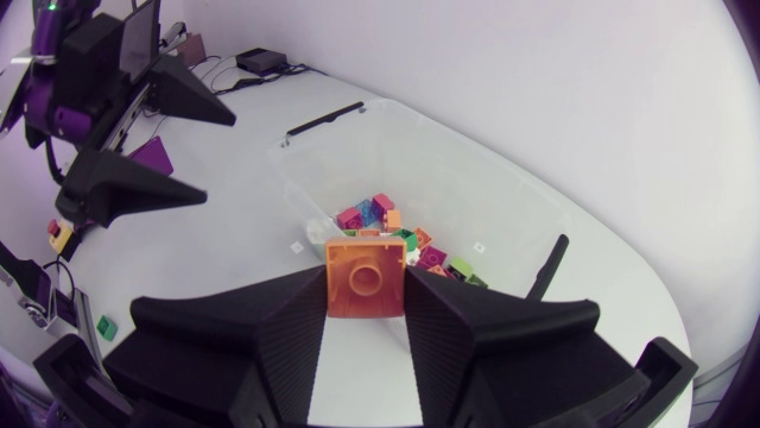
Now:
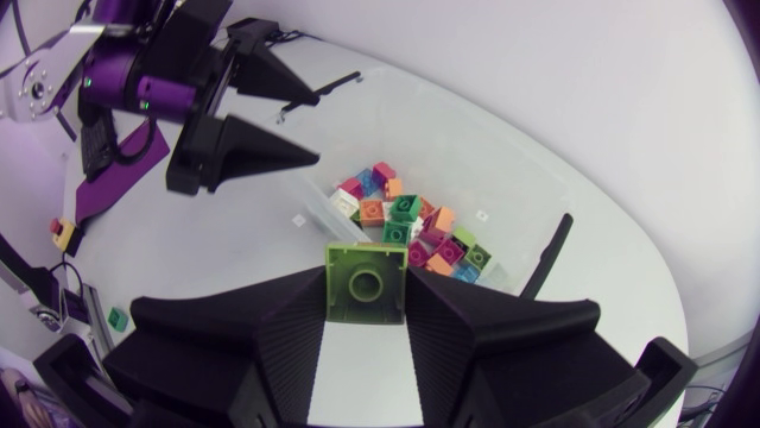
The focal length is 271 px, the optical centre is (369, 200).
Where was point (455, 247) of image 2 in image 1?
[452, 277]
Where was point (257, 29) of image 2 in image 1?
[264, 59]
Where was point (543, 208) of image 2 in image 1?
[538, 234]
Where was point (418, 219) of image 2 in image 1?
[415, 249]
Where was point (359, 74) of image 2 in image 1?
[362, 104]
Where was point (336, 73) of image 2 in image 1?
[340, 103]
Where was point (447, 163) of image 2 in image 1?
[444, 193]
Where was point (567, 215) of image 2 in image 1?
[562, 236]
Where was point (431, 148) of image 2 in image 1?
[429, 178]
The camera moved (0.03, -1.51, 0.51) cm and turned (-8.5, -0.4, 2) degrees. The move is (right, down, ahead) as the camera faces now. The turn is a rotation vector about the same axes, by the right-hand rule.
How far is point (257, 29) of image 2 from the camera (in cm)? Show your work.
Same point in image 1: (264, 59)
Lens distortion: too large to triangulate
Depth ≈ 74.8 cm
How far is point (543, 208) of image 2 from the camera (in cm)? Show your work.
Same point in image 1: (538, 234)
Lens distortion: too large to triangulate
Depth ≈ 23.9 cm
